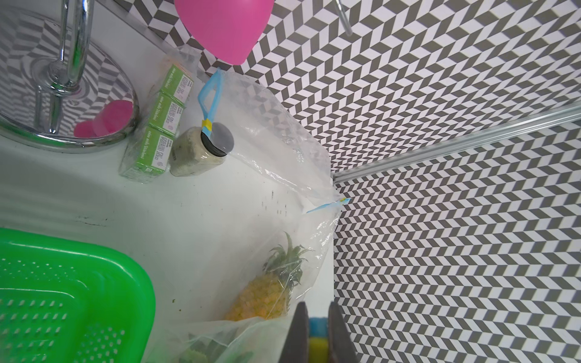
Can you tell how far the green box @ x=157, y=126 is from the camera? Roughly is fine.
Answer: Roughly 27 cm from the viewpoint.
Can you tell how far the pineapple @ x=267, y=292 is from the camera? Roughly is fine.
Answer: Roughly 35 cm from the viewpoint.
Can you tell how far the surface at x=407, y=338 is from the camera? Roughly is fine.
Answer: Roughly 60 cm from the viewpoint.
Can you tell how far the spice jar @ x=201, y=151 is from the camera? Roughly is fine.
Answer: Roughly 29 cm from the viewpoint.
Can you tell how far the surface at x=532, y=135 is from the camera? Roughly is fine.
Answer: Roughly 54 cm from the viewpoint.
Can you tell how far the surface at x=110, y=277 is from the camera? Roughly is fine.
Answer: Roughly 21 cm from the viewpoint.
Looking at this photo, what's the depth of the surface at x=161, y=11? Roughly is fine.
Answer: Its depth is about 33 cm.
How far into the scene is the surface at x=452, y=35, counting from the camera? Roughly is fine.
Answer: I'd estimate 35 cm.
